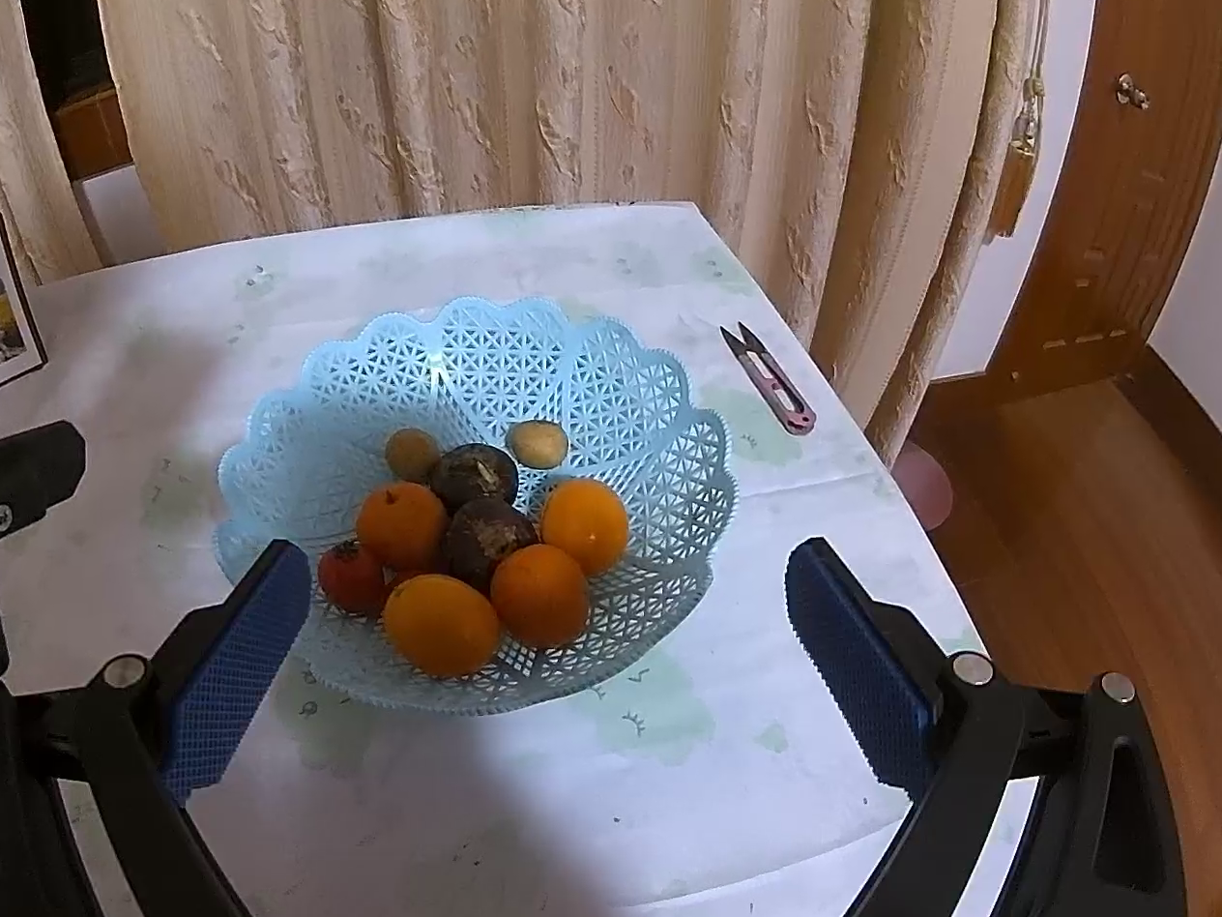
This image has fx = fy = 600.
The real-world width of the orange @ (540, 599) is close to 3.4 centimetres.
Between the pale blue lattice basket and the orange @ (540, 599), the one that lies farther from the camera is the pale blue lattice basket.
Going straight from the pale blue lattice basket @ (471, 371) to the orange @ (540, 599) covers 14.8 centimetres.
